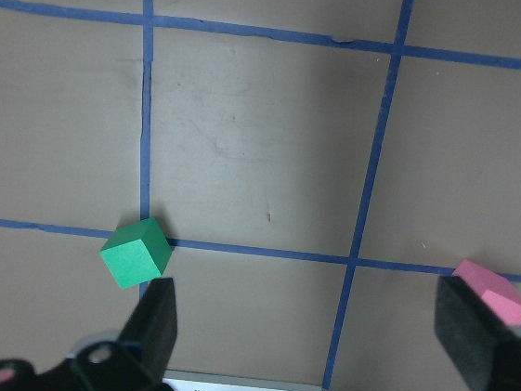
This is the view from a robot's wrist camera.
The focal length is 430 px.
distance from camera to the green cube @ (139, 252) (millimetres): 440
